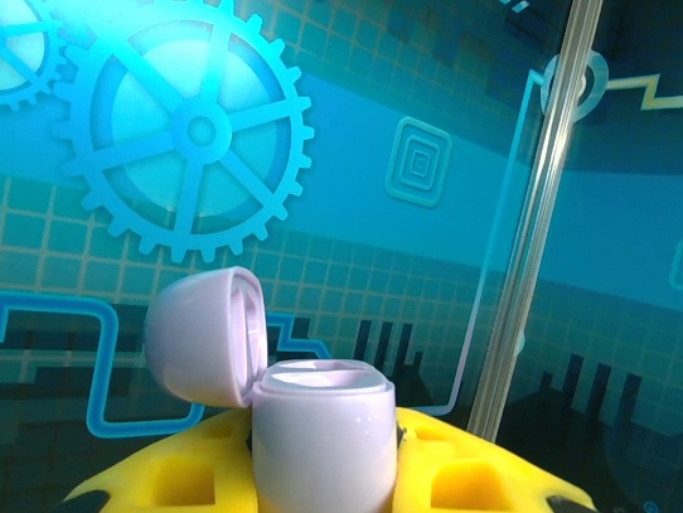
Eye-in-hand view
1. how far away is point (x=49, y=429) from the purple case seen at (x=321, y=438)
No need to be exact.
537 mm
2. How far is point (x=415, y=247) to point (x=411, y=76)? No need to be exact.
246 mm
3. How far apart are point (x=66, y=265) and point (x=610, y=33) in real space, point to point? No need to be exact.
887 mm
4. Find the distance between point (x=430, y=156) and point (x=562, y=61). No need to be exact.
333 mm
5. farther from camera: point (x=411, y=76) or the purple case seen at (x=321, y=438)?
point (x=411, y=76)
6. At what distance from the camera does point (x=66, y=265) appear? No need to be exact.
471 mm
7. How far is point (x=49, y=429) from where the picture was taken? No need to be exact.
483 mm
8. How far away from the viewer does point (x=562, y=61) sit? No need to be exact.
857 mm
